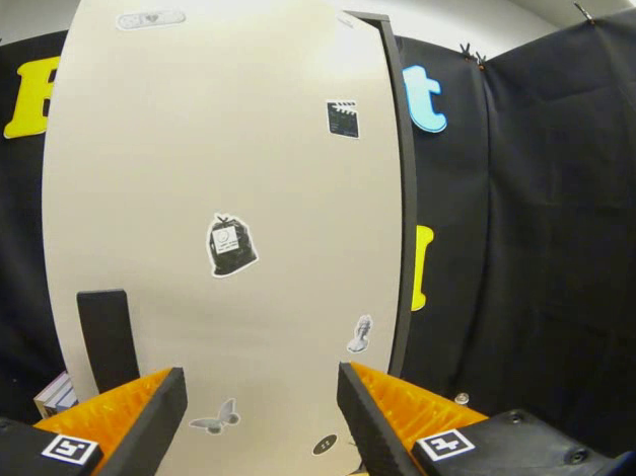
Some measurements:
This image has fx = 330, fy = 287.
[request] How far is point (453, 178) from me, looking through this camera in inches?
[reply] Roughly 41.0 in.
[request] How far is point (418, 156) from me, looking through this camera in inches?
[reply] Roughly 39.1 in.
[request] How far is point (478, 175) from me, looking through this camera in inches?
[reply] Roughly 42.0 in.
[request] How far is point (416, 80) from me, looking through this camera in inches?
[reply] Roughly 38.1 in.
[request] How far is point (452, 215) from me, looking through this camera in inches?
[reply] Roughly 41.2 in.
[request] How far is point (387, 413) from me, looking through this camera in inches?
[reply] Roughly 4.3 in.
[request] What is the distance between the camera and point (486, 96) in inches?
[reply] Roughly 41.5 in.
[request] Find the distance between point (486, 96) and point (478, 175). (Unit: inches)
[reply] Roughly 14.7 in.
